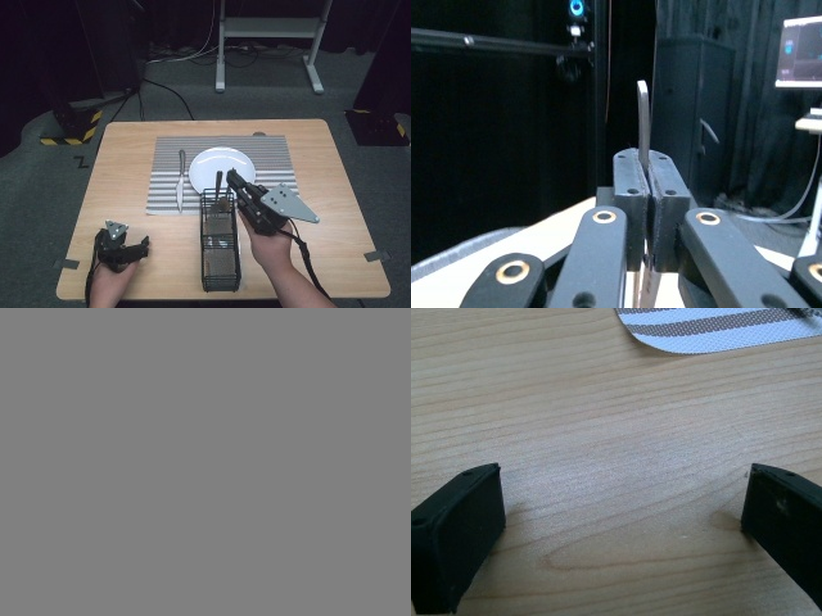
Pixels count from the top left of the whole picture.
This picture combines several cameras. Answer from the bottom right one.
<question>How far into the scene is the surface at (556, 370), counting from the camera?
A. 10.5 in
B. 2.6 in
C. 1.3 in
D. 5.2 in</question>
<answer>D.</answer>
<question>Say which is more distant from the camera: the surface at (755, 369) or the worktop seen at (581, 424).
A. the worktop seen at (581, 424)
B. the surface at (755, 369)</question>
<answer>B.</answer>
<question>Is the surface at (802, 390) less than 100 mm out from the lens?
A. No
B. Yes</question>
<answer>A.</answer>
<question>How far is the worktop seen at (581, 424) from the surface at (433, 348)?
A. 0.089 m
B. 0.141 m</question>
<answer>A.</answer>
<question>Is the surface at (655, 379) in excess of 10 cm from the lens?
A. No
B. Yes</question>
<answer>B.</answer>
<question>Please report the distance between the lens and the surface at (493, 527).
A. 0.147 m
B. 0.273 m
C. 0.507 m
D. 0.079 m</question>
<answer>D.</answer>
